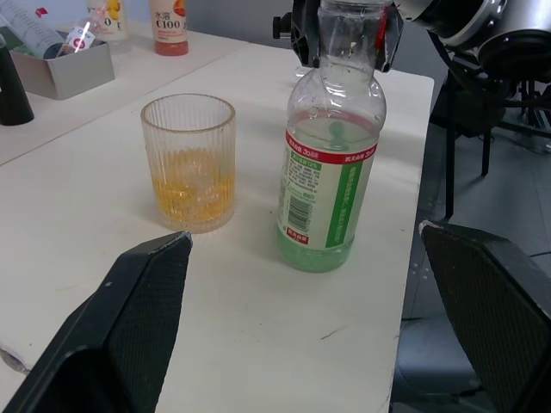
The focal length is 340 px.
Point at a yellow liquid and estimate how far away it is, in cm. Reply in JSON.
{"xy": [195, 188], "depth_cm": 25.6}
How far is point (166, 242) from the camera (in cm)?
8.5
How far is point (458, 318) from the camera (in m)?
0.082
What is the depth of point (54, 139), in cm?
38.1
